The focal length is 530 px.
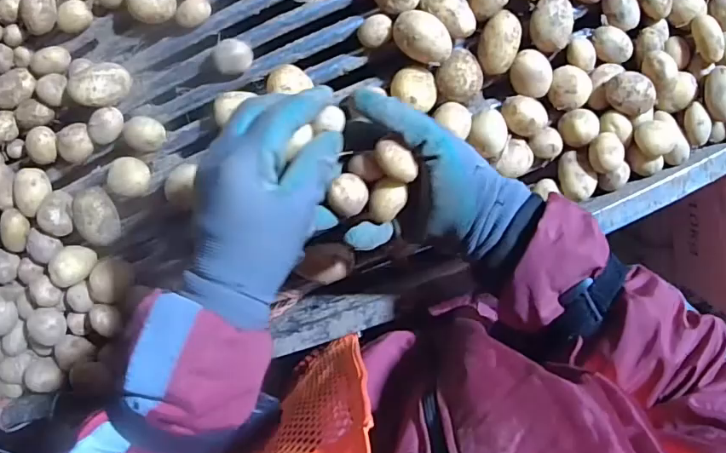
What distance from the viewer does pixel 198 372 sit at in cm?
29.3

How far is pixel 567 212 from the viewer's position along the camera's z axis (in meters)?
0.35

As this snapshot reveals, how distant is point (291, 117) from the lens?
32.5 cm

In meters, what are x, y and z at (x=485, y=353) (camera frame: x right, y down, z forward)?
(0.073, 0.071, 0.290)

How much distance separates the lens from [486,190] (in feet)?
1.22

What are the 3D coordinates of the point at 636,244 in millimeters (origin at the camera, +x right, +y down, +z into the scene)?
(592, 33, 1008)

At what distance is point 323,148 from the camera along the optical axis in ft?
1.13

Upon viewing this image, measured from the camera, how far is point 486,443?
0.21m

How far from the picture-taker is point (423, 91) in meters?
0.46

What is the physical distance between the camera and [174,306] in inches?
11.74

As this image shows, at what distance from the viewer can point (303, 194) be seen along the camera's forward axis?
0.33m

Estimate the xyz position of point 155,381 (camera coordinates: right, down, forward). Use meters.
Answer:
(-0.123, 0.096, 0.291)
